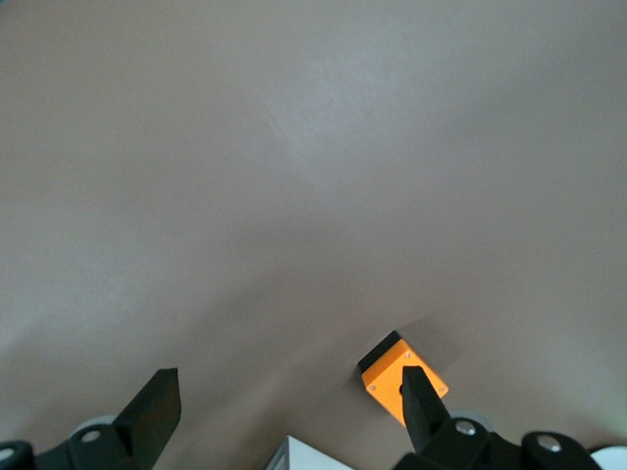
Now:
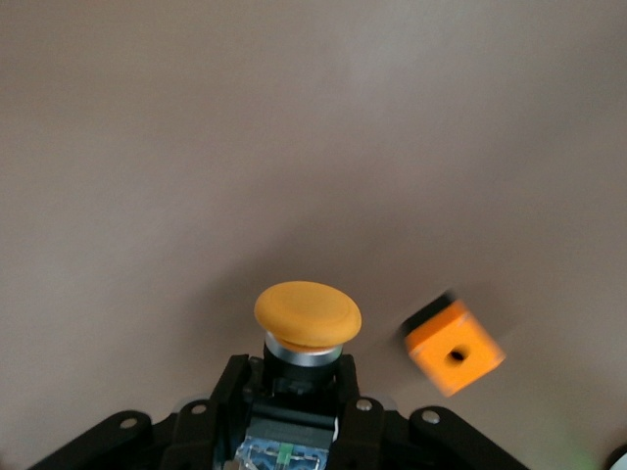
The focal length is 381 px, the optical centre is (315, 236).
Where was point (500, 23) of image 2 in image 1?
[408, 99]
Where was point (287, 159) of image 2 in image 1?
[239, 221]
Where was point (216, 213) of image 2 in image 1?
[175, 276]
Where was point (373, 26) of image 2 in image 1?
[305, 107]
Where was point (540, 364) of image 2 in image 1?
[487, 390]
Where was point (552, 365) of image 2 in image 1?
[497, 389]
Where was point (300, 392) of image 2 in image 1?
moved
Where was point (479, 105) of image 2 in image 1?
[400, 165]
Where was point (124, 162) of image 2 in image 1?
[86, 234]
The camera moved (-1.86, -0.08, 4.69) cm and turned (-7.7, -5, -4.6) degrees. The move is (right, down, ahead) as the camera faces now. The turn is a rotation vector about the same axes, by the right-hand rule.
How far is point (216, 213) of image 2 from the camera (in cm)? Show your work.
In image 1: (175, 276)
Lens distortion: small
Corrected for the turn = (175, 276) rotated by (7.7, 5, 4.6) degrees = (211, 215)
Disparity in x = 211 - 216 = -5 px, too small to triangulate
Depth: about 45.3 cm
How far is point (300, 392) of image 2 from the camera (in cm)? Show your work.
In image 1: it moved, so can't triangulate
Depth: about 13.6 cm
